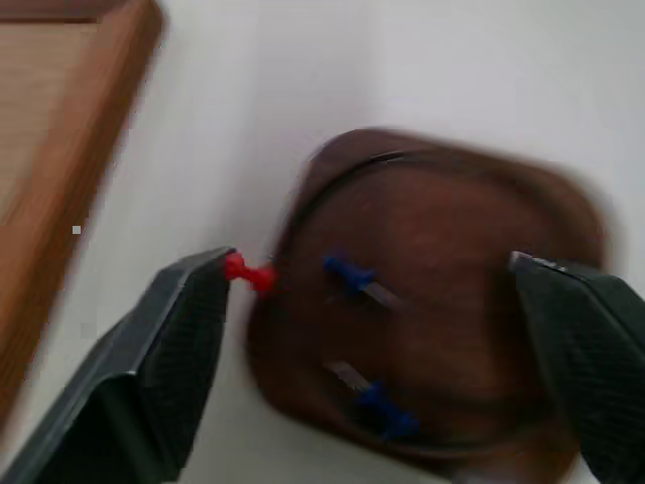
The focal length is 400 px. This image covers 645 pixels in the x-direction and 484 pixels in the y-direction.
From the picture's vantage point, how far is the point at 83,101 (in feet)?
0.449

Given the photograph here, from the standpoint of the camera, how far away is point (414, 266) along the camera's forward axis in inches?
4.30

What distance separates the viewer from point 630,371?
0.060 metres

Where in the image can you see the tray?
(484, 404)

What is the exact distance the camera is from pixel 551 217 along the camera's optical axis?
0.360ft

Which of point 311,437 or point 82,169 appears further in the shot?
point 82,169

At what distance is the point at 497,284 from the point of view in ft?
0.344

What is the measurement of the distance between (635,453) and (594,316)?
0.070 feet

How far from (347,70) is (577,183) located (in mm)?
89

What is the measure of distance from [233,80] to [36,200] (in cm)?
8.2

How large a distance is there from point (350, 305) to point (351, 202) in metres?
0.031

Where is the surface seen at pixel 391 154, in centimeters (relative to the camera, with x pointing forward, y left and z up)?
(12.3, -2.3, 2.7)

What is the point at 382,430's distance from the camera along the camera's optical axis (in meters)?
0.093

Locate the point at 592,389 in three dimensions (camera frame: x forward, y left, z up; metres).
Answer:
(0.069, -0.049, -0.026)

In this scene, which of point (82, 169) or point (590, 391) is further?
point (82, 169)

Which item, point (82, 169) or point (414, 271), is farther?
point (82, 169)

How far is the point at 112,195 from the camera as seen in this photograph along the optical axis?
138 mm

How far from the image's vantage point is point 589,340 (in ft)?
0.229
